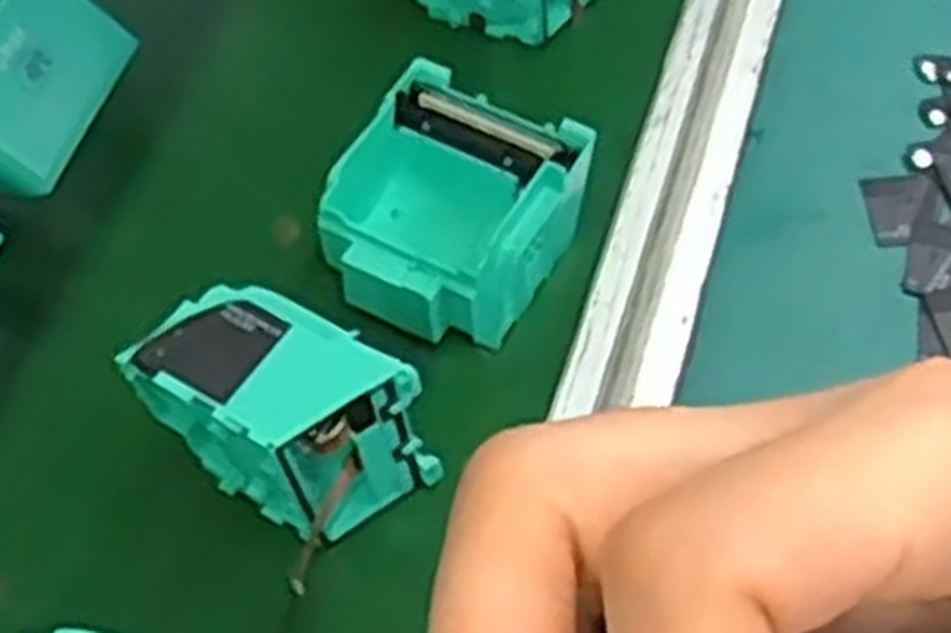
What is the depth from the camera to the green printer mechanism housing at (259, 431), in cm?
37.1
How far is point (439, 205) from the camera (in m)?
0.415
